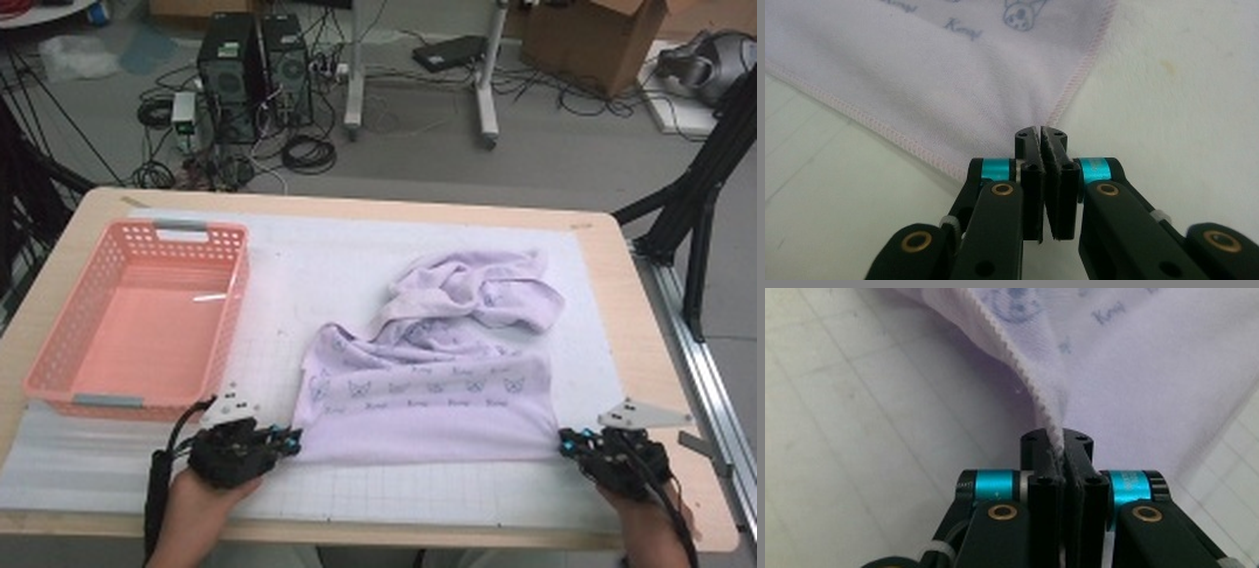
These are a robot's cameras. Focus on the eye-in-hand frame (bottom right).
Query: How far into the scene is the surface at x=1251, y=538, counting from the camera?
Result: Around 12.8 cm
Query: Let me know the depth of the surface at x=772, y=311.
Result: Around 13.0 cm
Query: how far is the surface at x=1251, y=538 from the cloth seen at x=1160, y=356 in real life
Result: Around 9.0 cm
